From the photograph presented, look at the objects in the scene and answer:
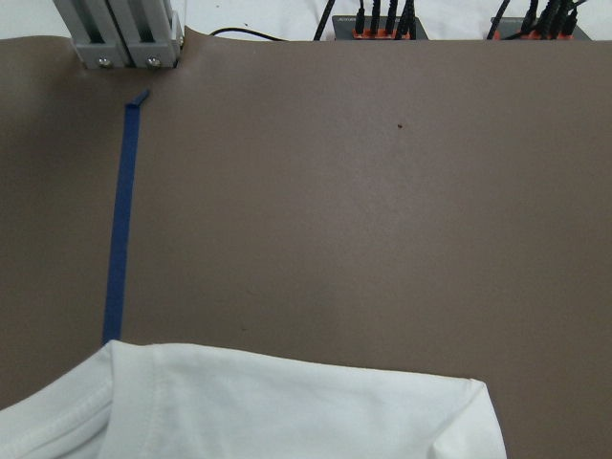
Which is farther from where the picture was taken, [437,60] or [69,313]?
[437,60]

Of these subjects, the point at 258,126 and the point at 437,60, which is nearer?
the point at 258,126

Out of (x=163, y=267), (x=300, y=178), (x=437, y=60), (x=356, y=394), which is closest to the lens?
(x=356, y=394)

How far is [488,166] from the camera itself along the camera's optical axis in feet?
1.02

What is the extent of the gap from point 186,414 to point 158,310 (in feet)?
0.20

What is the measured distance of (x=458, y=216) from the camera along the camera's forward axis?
0.964ft

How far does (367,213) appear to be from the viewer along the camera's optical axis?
0.953 feet

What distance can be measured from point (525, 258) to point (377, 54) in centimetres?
18.5

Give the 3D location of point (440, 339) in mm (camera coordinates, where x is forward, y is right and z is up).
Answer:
(262, 79, -66)

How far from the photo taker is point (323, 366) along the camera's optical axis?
25.0 cm

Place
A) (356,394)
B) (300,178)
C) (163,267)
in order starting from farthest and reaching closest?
(300,178)
(163,267)
(356,394)

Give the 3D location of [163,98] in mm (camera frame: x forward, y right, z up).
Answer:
(313, -101, 92)

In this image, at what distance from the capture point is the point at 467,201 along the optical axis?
299 millimetres

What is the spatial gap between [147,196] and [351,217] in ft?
0.43

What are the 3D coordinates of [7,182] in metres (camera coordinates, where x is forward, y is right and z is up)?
(0.282, -0.192, 0.029)

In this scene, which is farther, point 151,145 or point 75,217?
point 151,145

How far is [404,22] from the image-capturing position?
0.42m

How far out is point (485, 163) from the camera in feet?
1.02

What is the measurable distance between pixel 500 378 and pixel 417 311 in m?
0.06

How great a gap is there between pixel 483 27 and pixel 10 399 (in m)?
0.54

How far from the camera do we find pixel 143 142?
0.30 m

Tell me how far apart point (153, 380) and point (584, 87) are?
1.215 ft

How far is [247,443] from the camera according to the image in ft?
0.77
